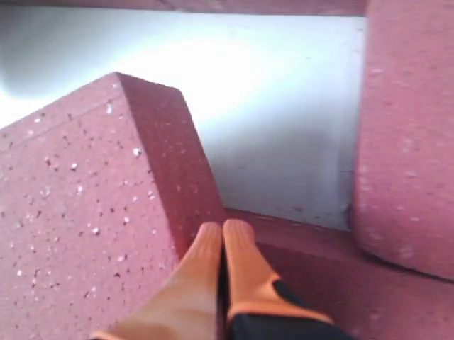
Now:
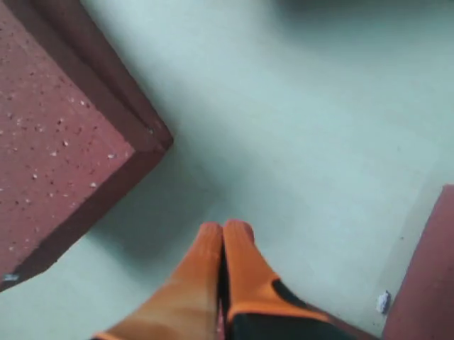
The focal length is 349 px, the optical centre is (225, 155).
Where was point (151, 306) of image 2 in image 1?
on the gripper
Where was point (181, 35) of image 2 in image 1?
out of view
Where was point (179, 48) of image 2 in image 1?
out of view
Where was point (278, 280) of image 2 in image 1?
on the gripper
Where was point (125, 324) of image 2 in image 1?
on the gripper
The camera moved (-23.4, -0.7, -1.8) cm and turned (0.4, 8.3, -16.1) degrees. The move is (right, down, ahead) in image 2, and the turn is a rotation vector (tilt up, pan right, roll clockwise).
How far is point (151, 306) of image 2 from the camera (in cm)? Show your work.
Same point in image 1: it moves with the camera, so can't triangulate
Estimated depth ~ 6.9 cm
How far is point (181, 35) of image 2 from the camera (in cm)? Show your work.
Same point in image 1: out of view, so can't triangulate
Estimated depth ~ 28.2 cm
